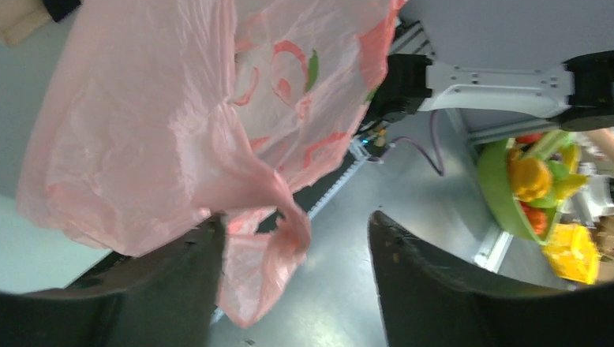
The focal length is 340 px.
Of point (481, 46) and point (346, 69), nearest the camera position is point (346, 69).
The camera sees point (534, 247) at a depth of 98cm.
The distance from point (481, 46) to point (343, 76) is 59cm.
